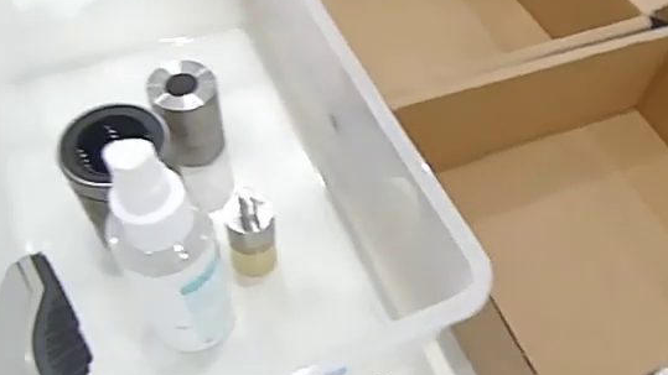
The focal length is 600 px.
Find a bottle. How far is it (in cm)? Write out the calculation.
Pixel: (165, 258)
Opposite edges: (116, 264), (214, 224)
Size in the image = sqrt((214 - 116)^2 + (264 - 224)^2) = 106 px
Actual size: about 3.9 cm
Distance = focal length * actual size / size in the image = 600 * 3.9 / 106 = 22.1 cm
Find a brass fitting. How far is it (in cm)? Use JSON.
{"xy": [249, 235], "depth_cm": 29.0}
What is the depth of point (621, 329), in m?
0.324
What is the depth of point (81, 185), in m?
0.264
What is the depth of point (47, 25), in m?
0.362
